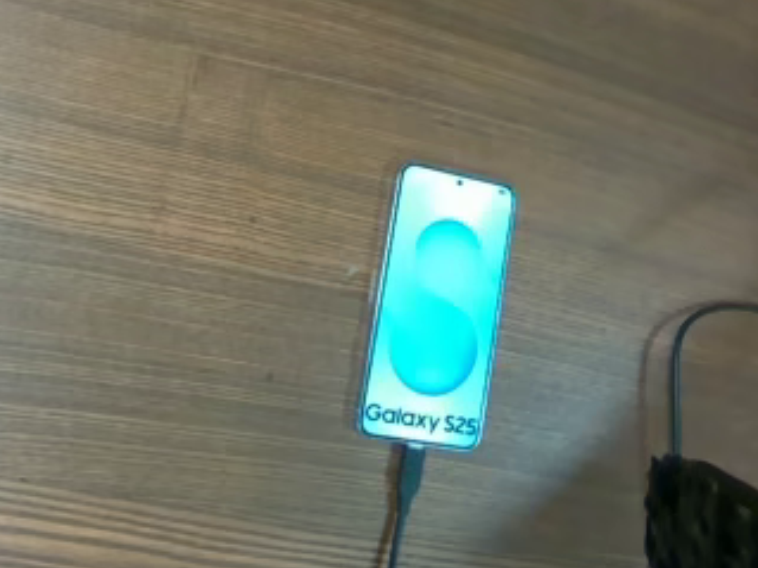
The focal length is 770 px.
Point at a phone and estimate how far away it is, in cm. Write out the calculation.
Position in the image: (431, 352)
Opposite edges: (417, 444), (457, 173)
Span in the image = sqrt((457 - 417)**2 + (444 - 173)**2) = 274 px
Physical span ~ 14.7 cm
Distance = focal length * physical span / span in the image = 770 * 14.7 / 274 = 41.3 cm
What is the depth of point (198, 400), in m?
0.383
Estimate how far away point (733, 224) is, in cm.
48.4
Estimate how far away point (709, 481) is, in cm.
8.7
